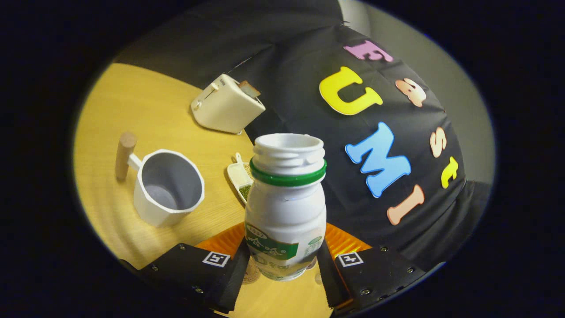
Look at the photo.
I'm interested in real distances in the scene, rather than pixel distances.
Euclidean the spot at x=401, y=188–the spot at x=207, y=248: 34.3 inches
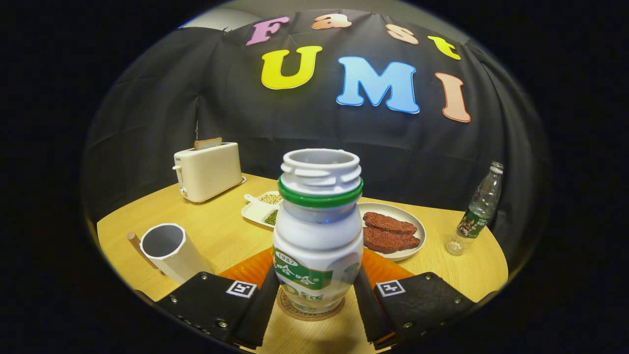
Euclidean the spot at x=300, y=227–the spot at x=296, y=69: 33.6 inches
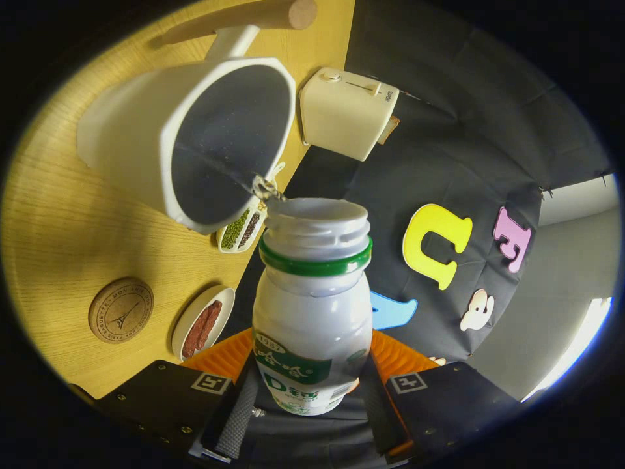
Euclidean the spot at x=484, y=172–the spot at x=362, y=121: 38.5 inches
